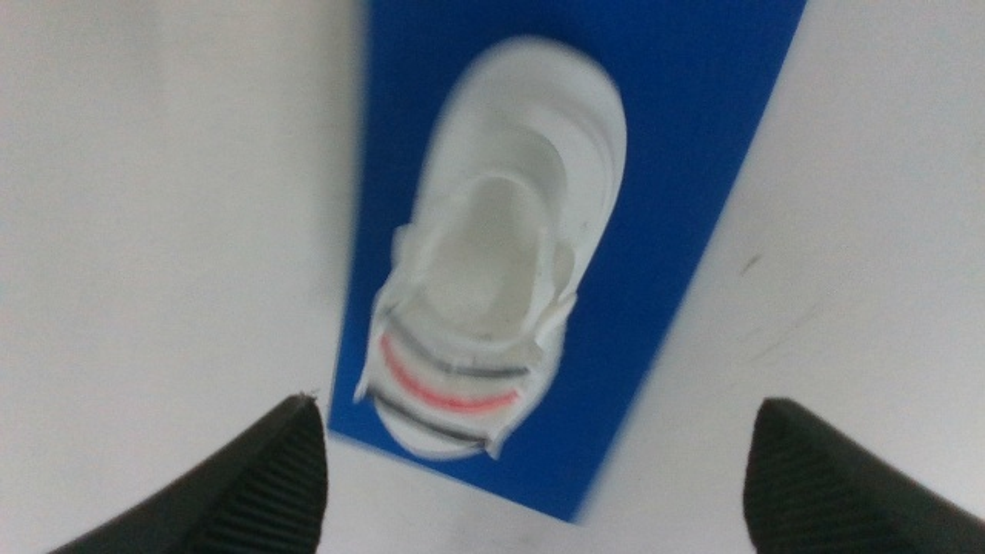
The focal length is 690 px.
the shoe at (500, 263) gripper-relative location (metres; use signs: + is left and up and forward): [0.00, 0.01, 0.08]
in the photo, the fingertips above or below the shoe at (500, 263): below
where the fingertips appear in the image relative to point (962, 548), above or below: above
